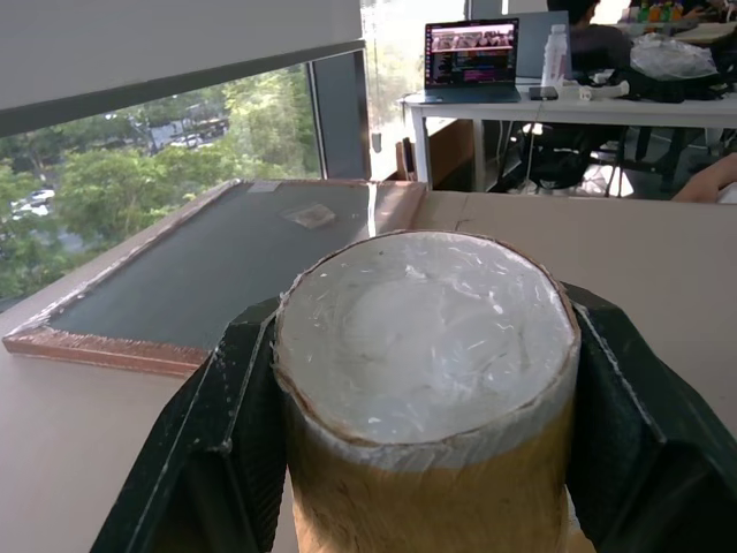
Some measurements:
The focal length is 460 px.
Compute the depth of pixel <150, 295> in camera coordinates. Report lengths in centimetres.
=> 39.8 centimetres
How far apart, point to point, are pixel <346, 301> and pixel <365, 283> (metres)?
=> 0.005 metres
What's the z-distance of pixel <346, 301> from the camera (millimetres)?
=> 82 millimetres
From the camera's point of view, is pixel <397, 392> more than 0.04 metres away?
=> Yes
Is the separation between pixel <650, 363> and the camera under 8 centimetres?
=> Yes
